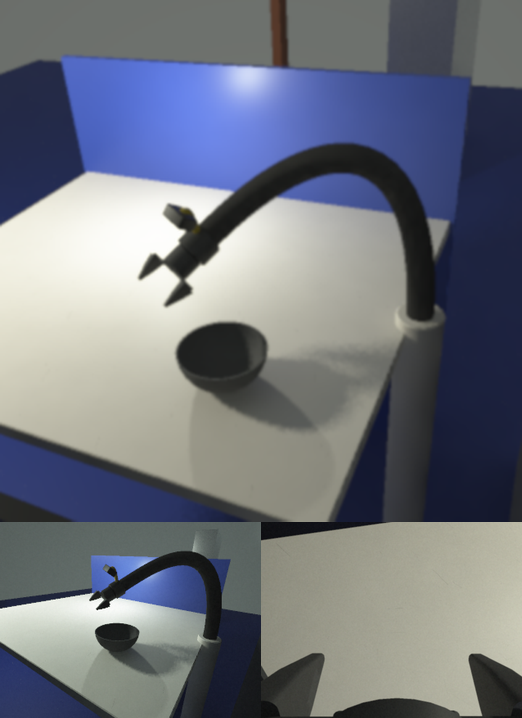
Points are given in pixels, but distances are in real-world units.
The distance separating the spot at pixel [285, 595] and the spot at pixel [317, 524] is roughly 46 centimetres.
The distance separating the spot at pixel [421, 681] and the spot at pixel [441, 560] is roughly 19 centimetres.
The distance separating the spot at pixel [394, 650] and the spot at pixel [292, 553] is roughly 18 centimetres.
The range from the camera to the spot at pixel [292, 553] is 33 centimetres.
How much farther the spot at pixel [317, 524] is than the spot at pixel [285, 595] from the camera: 39 centimetres.
